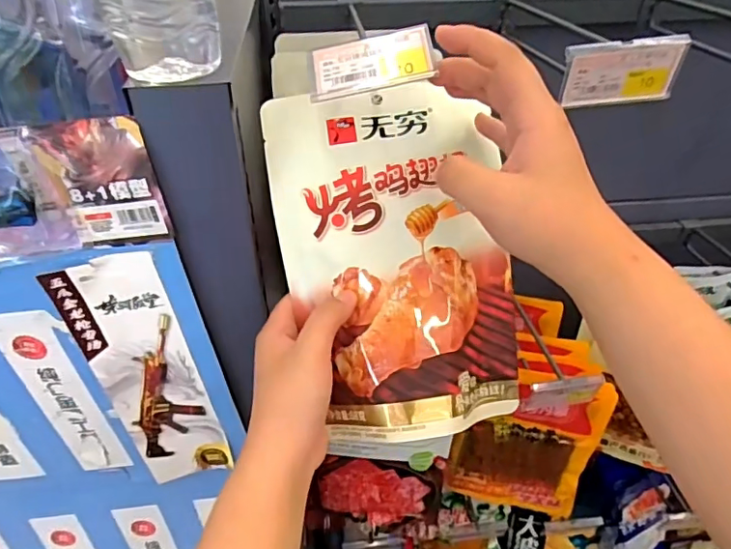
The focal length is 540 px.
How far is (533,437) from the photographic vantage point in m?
0.668

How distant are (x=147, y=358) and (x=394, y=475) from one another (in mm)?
356

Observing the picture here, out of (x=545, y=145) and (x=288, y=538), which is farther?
(x=288, y=538)

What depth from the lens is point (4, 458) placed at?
50.7 centimetres

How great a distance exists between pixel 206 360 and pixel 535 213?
0.293 metres

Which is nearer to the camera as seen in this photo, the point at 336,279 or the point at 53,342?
the point at 336,279

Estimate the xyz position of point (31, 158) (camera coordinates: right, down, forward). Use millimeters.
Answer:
(-209, -73, 338)

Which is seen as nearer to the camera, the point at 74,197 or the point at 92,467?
the point at 74,197

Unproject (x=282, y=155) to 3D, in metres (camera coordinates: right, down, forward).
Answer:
(-0.059, -0.084, 0.382)

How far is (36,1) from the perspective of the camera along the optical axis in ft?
1.189

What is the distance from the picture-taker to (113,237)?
0.373 m

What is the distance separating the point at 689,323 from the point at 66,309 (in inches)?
15.74

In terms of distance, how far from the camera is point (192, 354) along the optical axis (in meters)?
0.436

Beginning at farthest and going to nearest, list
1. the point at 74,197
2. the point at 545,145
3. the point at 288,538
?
the point at 74,197 > the point at 288,538 > the point at 545,145

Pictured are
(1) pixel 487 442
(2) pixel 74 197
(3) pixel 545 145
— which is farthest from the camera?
(1) pixel 487 442

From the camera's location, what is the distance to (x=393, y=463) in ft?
2.130

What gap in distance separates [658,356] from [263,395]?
8.79 inches

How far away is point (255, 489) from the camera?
313 millimetres

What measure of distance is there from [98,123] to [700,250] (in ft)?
2.615

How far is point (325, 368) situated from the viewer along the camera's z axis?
1.120 feet

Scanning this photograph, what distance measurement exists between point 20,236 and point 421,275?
27.4 centimetres

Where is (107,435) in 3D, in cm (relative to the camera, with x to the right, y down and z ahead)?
(-23.8, 14.8, 49.8)

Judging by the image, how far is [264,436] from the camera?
0.327 m
